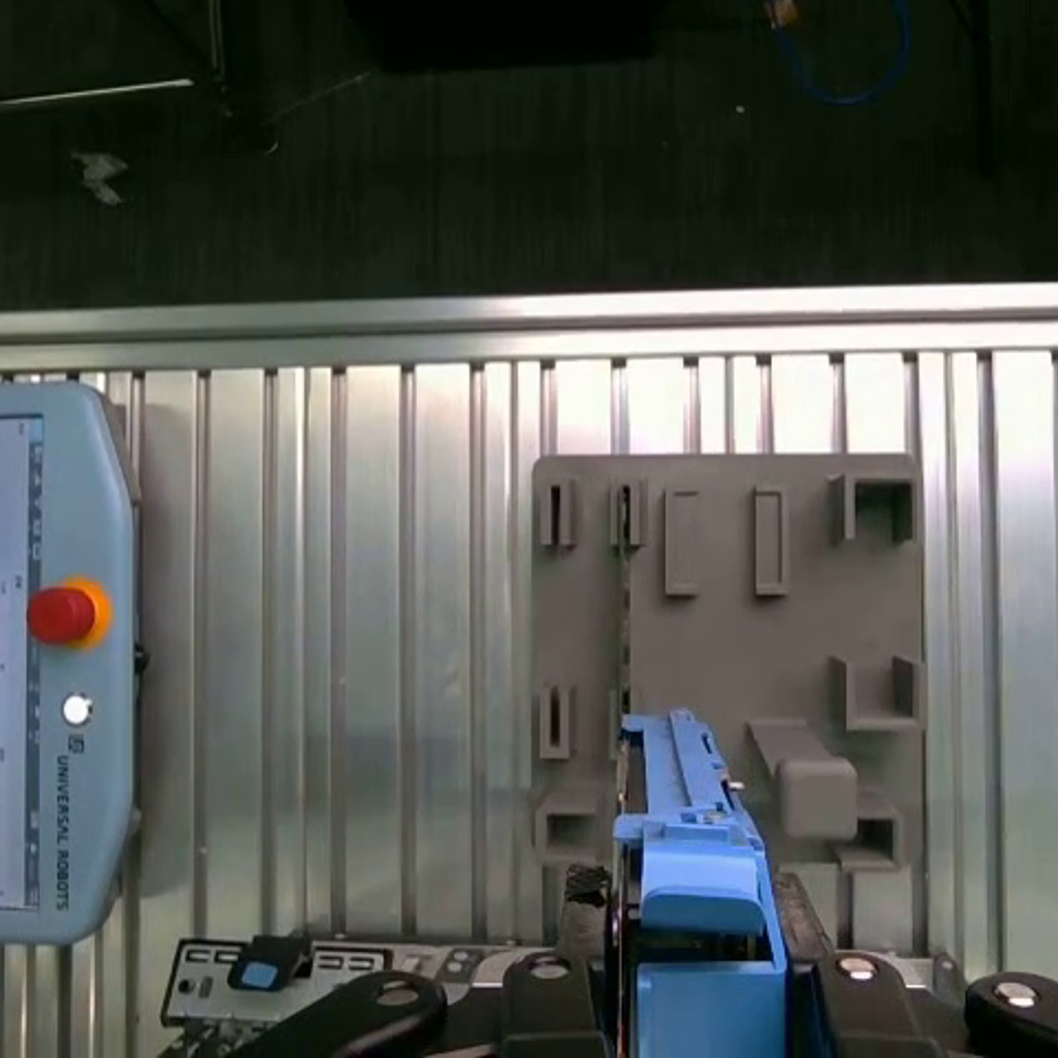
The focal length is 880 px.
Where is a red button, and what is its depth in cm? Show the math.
Position in the image: (60, 611)
Edge pixels: (61, 587), (61, 644)
Apparent span = 644 - 587 = 57 px
Actual span ~ 2.9 cm
Distance = focal length * actual span / apparent span = 880 * 2.9 / 57 = 44.8 cm
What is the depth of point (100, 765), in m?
0.445
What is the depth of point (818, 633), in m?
0.463
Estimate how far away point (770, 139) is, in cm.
131.7
